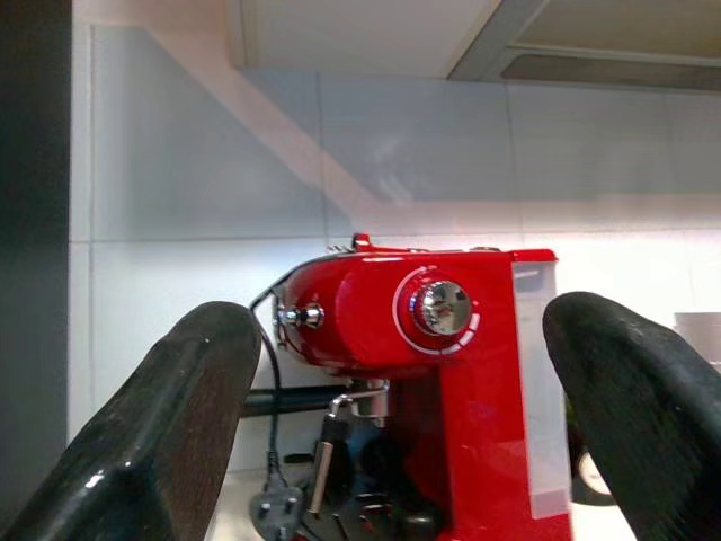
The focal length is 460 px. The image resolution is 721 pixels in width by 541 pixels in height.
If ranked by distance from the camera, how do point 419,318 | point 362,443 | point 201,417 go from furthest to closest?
point 362,443
point 419,318
point 201,417

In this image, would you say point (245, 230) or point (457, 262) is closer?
point (457, 262)

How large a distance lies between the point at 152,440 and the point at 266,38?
0.591 m

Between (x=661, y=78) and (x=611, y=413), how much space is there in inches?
34.85

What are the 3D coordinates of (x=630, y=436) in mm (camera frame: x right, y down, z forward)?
(42, 26, 72)

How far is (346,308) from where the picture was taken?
0.374m

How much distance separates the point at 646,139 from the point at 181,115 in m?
0.724

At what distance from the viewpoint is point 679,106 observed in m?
0.791

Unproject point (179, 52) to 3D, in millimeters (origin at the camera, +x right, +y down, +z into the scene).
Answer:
(-241, -283, 596)

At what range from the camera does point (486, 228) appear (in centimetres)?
66.6

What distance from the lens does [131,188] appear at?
1.845 feet

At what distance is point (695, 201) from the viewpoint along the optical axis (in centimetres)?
75.5

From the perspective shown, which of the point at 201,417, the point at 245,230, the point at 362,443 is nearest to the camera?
the point at 201,417

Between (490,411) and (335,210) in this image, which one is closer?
(490,411)

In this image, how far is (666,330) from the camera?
0.075m

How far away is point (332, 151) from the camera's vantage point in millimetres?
630

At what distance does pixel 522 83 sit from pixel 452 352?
0.506 meters

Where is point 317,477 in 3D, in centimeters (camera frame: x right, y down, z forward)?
(-3.9, 17.2, 37.8)

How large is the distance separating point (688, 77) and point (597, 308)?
902 millimetres

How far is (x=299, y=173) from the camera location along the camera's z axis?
616mm

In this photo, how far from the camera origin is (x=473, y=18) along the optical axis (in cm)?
54.5

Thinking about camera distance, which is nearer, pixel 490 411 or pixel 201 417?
pixel 201 417

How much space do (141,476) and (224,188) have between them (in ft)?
1.873
